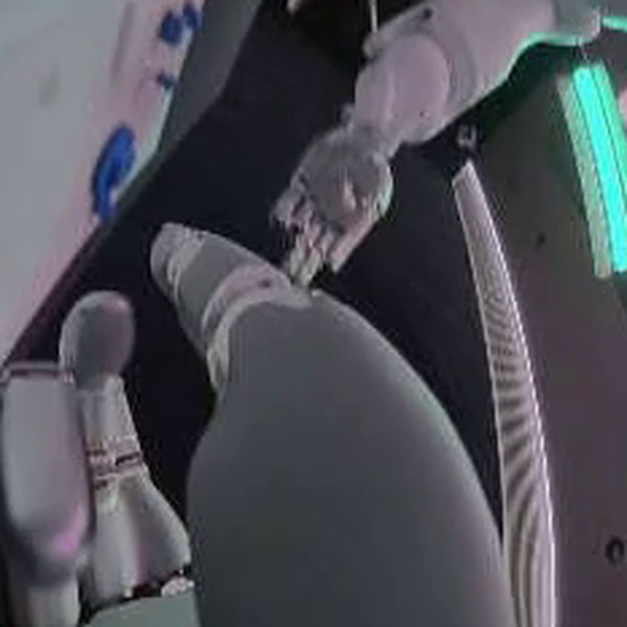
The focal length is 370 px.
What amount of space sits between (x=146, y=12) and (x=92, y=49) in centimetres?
6.0

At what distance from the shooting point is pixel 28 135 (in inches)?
5.49

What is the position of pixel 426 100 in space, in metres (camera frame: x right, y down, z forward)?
(0.130, -0.182, 0.377)

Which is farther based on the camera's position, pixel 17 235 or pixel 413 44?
pixel 413 44

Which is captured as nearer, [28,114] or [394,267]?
[28,114]

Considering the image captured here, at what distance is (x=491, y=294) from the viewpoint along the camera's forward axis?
2.427m

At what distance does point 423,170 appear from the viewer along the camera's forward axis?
2.913m

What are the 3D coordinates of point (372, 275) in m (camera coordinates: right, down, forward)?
(0.266, -0.136, 1.656)

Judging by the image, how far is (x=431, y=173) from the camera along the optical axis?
120.01 inches

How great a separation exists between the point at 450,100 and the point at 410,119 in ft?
0.205

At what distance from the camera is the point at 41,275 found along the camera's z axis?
24.0 cm

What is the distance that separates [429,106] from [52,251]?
15.31 inches

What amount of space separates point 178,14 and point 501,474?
2040mm

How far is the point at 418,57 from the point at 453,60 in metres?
0.046

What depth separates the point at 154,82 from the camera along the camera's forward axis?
0.978 feet

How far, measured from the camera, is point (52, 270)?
0.851 ft

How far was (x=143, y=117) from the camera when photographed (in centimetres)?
32.6

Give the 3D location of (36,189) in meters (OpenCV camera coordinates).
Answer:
(-0.162, -0.068, 0.173)

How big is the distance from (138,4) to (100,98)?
0.059 meters

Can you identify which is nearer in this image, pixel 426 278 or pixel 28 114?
pixel 28 114

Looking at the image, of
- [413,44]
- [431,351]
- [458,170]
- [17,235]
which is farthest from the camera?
[458,170]

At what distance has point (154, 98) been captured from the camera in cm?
32.9

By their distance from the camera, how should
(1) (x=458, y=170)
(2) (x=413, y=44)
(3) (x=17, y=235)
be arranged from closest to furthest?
1. (3) (x=17, y=235)
2. (2) (x=413, y=44)
3. (1) (x=458, y=170)
